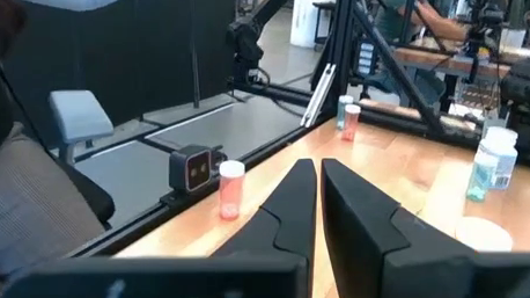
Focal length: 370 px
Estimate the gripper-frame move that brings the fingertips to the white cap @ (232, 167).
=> 2.9 inches left; 5.7 inches down; 10.4 inches forward
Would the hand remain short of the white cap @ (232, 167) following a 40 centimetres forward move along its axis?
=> no
